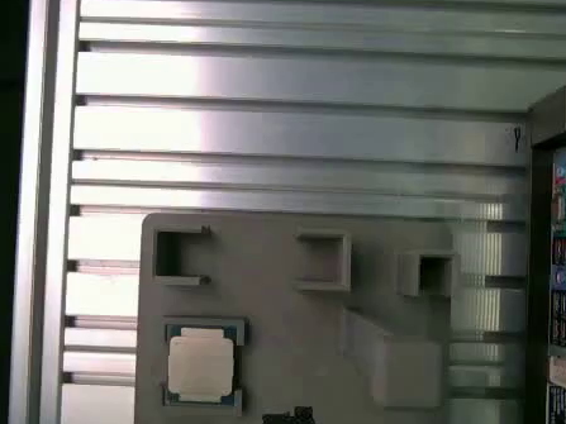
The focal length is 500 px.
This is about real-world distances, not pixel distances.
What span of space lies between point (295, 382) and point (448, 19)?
0.283m

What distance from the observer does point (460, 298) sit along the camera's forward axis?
36.1 centimetres

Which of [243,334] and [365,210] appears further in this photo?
[365,210]

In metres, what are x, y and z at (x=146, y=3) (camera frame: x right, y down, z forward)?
(-0.100, -0.152, 0.369)

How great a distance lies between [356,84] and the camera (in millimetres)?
370

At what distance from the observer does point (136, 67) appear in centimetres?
36.5

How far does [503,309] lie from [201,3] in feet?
1.017

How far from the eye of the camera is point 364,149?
36.7 centimetres

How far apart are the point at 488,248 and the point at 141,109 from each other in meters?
0.269

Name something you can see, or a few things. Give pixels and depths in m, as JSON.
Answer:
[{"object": "cpu", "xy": [203, 362], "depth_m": 0.328}]

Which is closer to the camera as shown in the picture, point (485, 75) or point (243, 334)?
point (243, 334)

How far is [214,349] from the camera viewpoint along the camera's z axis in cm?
32.9

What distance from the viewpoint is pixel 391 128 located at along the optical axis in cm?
36.9

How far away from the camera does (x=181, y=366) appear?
327mm

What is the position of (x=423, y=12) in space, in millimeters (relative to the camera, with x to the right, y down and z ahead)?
(102, -145, 377)

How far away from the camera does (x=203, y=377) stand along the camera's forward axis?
0.327 meters

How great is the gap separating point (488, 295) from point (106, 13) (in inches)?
13.50
